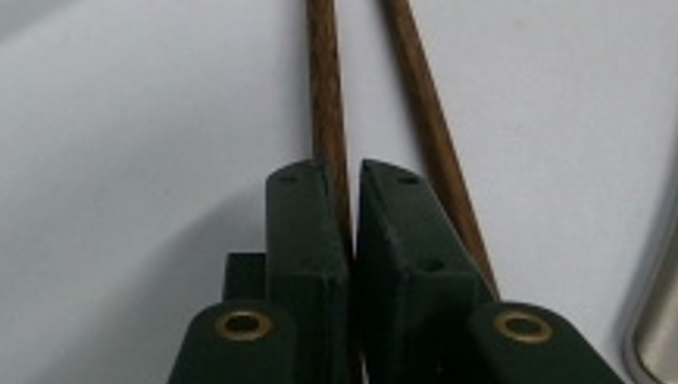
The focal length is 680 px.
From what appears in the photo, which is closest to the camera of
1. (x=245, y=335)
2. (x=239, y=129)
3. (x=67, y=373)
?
(x=245, y=335)

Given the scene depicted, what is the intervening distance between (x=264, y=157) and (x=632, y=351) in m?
0.07

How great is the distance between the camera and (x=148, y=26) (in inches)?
5.18

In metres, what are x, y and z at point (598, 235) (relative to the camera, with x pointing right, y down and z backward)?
(0.047, 0.008, -0.128)

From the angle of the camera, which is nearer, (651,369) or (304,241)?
(304,241)

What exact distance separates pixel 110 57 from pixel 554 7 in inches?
3.74

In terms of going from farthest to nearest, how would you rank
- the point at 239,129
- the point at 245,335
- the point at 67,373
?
1. the point at 239,129
2. the point at 67,373
3. the point at 245,335

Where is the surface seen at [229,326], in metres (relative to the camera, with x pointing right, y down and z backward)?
(-0.012, 0.014, -0.070)

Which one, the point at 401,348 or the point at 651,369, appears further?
the point at 651,369

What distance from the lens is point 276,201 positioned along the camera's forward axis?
8.8cm

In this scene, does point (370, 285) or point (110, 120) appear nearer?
point (370, 285)

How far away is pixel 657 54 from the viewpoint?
0.492 feet

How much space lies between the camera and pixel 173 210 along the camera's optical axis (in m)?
0.12

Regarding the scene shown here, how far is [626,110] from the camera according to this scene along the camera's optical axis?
142mm

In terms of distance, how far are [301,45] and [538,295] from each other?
0.07 metres

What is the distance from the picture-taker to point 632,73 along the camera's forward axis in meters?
0.15

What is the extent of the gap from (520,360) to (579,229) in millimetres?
67

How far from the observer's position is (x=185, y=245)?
114mm

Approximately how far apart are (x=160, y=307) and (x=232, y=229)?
0.71 inches

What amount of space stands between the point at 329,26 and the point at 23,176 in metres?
0.07

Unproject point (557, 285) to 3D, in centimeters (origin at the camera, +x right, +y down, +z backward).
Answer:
(3.8, 1.6, -12.2)

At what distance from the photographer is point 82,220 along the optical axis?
11.2 centimetres

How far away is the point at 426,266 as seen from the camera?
0.08m
